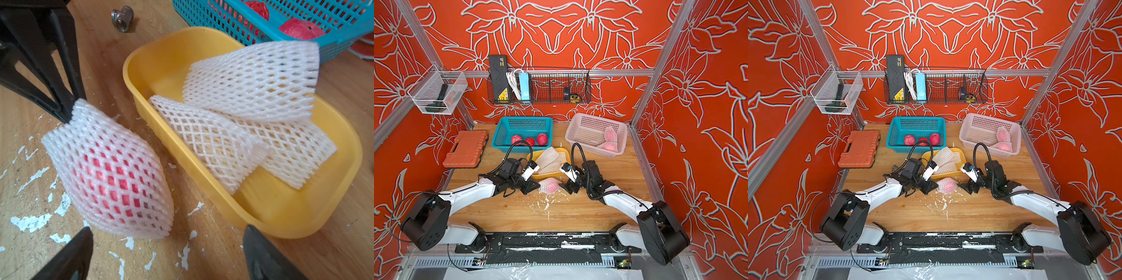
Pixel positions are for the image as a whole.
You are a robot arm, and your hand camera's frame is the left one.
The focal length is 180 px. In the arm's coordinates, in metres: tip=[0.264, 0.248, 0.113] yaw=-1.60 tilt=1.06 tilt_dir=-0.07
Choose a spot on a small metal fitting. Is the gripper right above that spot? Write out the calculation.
Small metal fitting: pixel (122, 18)
Spot straight below the gripper: (162, 248)
Error right in the image: about -0.087 m
Error up in the image: about 0.350 m
Image right, in the arm's axes = (cos(yaw), sin(yaw)) = (cos(-1.60), sin(-1.60)) = (-0.029, -1.000)
Image up, in the arm's axes = (-sin(yaw), cos(yaw)) = (1.000, -0.029)
Move = error right * image right + error up * image up = -0.087 * (-0.029, -1.000) + 0.350 * (1.000, -0.029) = (0.353, 0.077) m
Goal = tip + move = (0.264, 0.248) + (0.353, 0.077) = (0.617, 0.325) m
Length of the move = sqrt(0.353^2 + 0.077^2) = 0.361 m
Lined up (within 0.02 m)? 0.361 >= 0.02, so no
